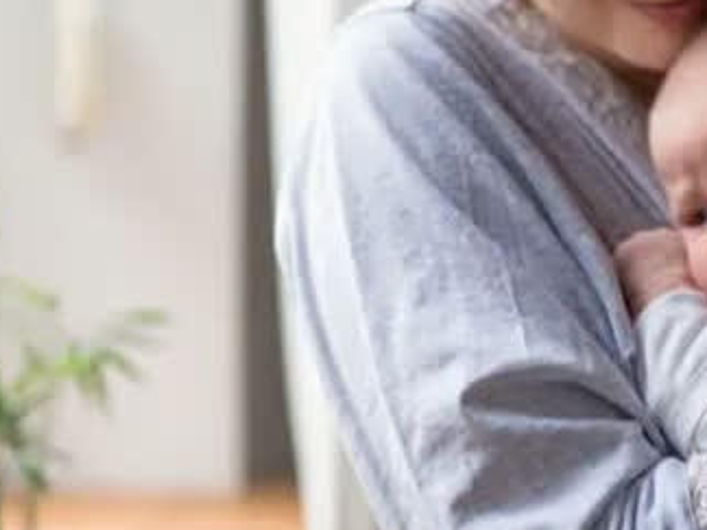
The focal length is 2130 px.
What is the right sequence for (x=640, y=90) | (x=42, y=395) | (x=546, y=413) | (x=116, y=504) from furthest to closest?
(x=116, y=504), (x=42, y=395), (x=640, y=90), (x=546, y=413)

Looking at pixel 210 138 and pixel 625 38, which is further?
pixel 210 138

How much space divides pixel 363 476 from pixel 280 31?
35.2 inches

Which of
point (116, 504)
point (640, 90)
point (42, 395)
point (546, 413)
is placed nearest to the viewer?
point (546, 413)

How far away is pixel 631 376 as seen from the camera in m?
1.22

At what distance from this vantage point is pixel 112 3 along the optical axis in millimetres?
2311

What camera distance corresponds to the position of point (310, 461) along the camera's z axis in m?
2.07

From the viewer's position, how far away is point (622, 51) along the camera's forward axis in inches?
52.4

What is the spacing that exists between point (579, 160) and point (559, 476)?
0.26m

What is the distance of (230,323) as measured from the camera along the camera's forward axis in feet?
7.74

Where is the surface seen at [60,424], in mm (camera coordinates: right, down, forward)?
(-323, 175, 2388)

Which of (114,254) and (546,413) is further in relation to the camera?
(114,254)

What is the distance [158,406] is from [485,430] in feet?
4.25

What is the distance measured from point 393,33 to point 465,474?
0.30 meters

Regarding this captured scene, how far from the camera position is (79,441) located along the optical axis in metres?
2.41

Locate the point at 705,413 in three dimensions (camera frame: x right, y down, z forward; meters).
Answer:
(0.19, 0.08, 1.17)

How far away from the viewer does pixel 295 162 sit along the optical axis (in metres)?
1.30

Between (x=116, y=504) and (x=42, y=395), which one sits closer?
(x=42, y=395)

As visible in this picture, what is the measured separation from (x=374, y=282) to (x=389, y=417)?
0.08 meters

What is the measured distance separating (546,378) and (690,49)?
0.26m

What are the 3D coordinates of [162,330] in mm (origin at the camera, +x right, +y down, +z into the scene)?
(-210, 72, 2376)

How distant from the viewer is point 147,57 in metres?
2.32

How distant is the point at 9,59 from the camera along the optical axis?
233 cm
